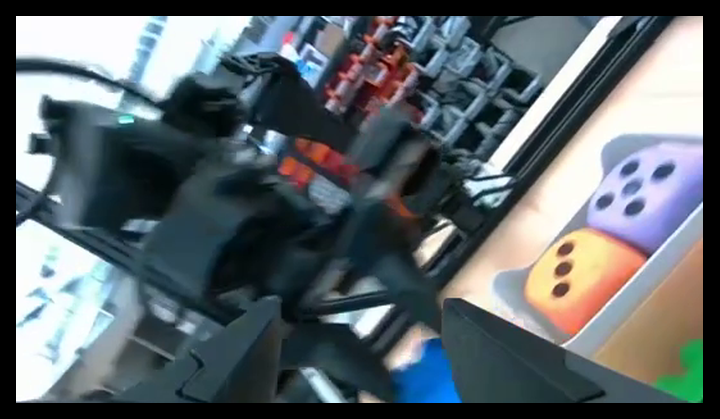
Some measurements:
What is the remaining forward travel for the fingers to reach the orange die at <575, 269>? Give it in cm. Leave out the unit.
21.2

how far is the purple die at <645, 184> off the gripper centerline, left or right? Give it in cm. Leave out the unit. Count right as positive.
24.5

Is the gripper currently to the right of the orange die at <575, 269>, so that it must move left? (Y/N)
N.

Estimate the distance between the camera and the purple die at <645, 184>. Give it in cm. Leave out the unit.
32.3

